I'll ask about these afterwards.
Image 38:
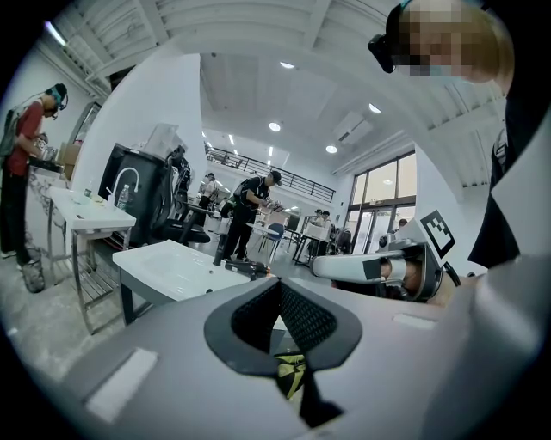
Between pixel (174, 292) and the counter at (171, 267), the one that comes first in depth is pixel (174, 292).
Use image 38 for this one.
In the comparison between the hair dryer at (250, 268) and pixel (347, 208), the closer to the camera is the hair dryer at (250, 268).
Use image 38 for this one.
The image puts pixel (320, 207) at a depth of 629 cm.
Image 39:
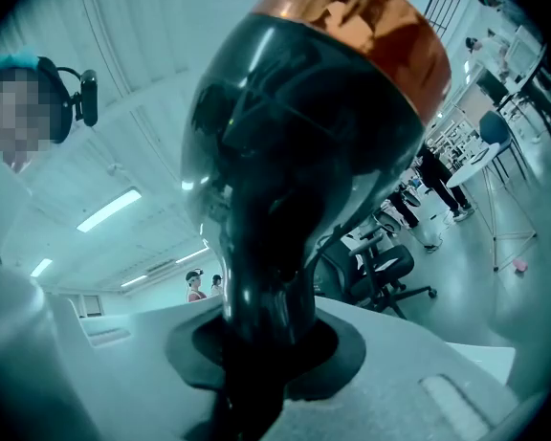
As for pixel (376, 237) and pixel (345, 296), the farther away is pixel (345, 296).
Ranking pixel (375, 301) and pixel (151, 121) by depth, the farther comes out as pixel (151, 121).
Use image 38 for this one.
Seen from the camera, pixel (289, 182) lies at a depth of 625 cm.
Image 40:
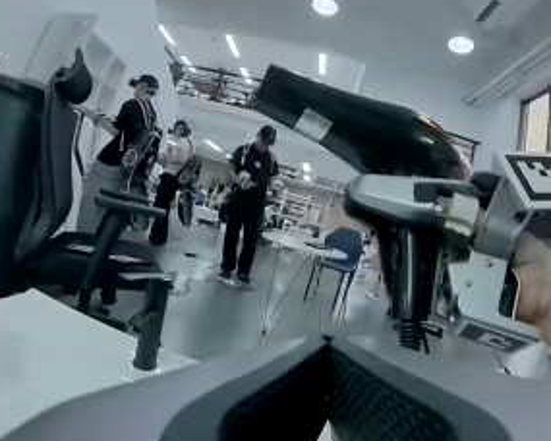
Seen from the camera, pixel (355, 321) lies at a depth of 259 cm.
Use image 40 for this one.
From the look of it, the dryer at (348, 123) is 24 cm from the camera.
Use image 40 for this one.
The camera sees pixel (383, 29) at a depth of 458 cm.
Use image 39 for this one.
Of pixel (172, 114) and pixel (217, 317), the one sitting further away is pixel (172, 114).
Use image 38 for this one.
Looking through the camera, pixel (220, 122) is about 510 cm away.
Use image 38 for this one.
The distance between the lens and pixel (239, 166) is 615 cm.
